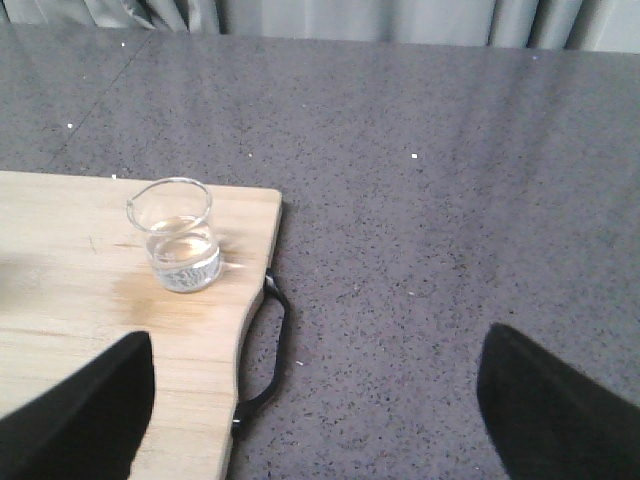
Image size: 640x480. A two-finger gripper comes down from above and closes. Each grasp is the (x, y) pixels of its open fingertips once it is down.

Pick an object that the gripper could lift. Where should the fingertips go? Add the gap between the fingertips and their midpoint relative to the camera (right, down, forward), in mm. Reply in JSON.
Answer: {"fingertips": [[120, 251], [234, 222]], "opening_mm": 71, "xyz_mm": [-92, 5, 313]}

